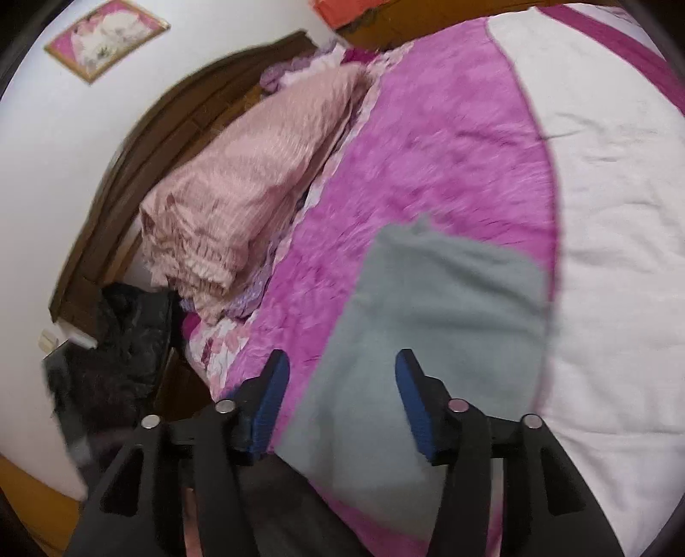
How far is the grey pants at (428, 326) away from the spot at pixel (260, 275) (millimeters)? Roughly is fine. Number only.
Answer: 349
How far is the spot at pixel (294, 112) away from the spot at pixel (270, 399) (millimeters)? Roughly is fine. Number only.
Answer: 649
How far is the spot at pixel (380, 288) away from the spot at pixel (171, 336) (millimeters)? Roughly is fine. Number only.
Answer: 608
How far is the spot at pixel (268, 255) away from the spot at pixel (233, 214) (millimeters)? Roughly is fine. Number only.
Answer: 98
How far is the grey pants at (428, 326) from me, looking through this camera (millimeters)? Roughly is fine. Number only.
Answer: 164
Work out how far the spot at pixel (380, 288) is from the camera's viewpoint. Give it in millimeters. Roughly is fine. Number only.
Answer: 194
